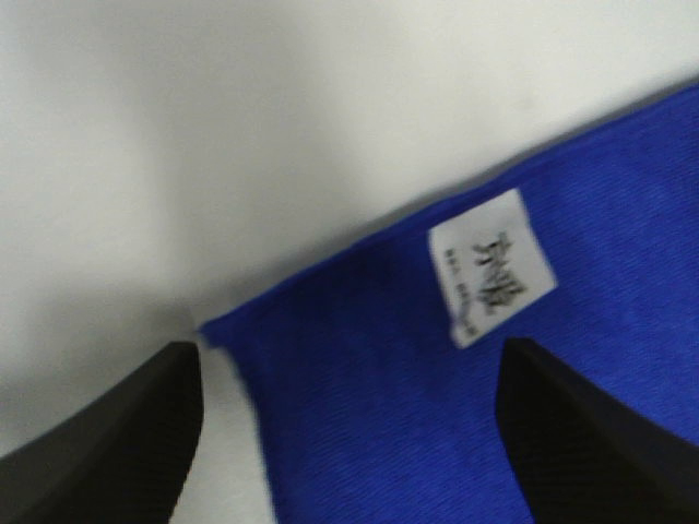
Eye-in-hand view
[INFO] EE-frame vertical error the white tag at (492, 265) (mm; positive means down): -16
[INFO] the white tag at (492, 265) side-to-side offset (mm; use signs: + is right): 38
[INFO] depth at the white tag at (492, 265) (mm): 140
